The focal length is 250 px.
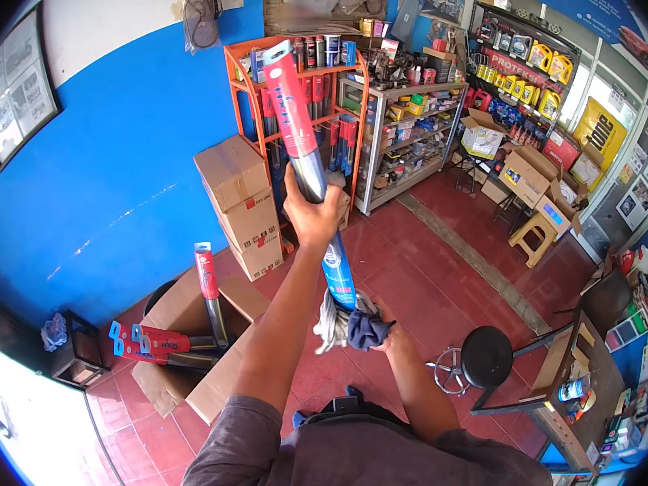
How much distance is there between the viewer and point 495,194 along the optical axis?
2.368 metres

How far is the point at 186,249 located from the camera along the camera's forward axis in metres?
1.640

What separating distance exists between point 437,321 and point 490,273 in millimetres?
773

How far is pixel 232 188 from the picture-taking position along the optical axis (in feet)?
3.644

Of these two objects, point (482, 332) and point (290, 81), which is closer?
point (290, 81)

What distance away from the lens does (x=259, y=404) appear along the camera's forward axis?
26.0 cm

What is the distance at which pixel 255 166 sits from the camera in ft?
3.695

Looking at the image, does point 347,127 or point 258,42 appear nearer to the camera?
point 258,42

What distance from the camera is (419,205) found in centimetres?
230.2

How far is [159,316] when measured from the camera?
78.0cm

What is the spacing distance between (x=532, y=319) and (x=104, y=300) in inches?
140.77

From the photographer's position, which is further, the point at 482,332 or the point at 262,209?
the point at 262,209

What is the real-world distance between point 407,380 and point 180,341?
0.799 metres

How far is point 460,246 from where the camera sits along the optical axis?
1998 millimetres

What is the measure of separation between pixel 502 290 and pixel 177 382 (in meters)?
2.316

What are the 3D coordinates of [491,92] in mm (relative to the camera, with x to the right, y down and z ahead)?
(2324, -2093, 2388)

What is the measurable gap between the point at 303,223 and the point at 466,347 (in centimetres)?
106.4

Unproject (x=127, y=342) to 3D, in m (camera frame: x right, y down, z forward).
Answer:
(-0.687, 0.349, 0.613)

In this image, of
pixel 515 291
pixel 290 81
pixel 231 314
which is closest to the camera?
pixel 290 81

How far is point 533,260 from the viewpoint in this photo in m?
1.800

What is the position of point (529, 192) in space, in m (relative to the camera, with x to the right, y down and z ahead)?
(1.843, -0.452, 1.635)

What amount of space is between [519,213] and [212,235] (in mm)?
3065

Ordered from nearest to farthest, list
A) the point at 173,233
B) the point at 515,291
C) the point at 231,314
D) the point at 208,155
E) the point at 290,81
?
1. the point at 290,81
2. the point at 231,314
3. the point at 208,155
4. the point at 173,233
5. the point at 515,291
